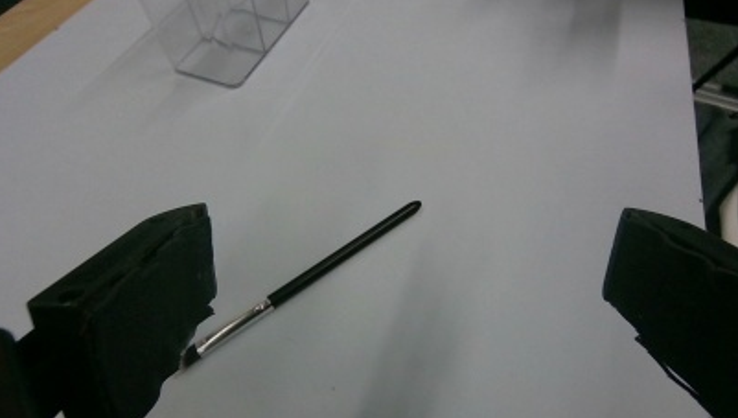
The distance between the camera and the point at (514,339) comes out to 20.2 centimetres.
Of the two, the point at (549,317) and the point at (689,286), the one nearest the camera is the point at (689,286).
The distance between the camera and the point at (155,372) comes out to 6.6 centimetres.
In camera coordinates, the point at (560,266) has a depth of 22.3 centimetres.
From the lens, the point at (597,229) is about 23.6 centimetres away.
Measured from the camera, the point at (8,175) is 25.5 centimetres away.
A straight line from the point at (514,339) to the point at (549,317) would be 2.4 centimetres long.
